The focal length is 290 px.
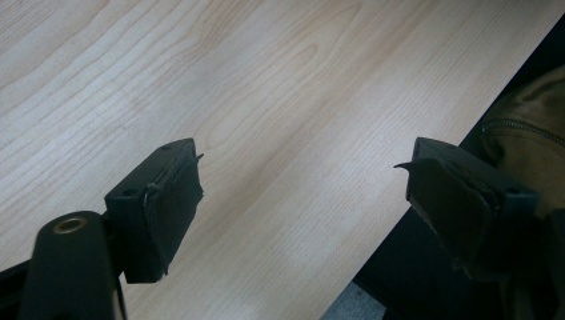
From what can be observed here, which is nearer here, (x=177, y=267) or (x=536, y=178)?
(x=177, y=267)

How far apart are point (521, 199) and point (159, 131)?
181mm

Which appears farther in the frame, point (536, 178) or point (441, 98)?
point (536, 178)

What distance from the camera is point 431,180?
0.09 metres

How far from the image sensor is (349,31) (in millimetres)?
210

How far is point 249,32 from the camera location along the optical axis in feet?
0.65

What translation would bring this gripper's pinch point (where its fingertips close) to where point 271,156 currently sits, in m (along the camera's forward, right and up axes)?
(0.086, -0.012, -0.002)

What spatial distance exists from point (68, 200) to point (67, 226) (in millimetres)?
129

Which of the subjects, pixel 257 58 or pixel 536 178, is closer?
pixel 257 58

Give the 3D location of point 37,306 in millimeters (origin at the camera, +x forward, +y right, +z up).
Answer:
(49, -41, -25)

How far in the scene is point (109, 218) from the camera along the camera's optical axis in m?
0.07

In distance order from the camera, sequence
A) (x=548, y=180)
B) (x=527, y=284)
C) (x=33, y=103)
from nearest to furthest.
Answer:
(x=527, y=284) → (x=33, y=103) → (x=548, y=180)

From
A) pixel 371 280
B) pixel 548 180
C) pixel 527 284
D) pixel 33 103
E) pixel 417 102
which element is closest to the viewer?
pixel 527 284

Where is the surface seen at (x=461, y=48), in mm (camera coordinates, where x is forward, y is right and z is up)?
(222, 139, 87)

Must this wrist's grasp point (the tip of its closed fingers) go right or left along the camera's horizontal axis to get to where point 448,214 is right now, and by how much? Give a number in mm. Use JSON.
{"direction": "right", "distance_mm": 43}

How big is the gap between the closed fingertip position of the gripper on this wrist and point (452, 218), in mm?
55

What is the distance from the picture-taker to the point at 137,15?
189mm

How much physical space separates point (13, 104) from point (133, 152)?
0.245 feet

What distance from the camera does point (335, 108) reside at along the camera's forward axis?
7.99 inches

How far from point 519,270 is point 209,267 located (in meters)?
0.16

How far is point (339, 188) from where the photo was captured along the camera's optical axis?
0.20 m

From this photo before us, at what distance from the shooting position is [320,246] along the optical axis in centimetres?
19.2

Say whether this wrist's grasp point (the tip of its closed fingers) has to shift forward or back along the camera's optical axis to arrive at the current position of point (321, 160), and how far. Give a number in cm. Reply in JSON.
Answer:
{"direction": "forward", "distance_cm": 9.0}

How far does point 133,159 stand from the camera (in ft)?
0.59

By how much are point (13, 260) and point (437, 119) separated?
11.32 inches

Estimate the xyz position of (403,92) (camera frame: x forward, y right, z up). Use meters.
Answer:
(0.212, 0.088, 0.050)

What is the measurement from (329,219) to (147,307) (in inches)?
4.94
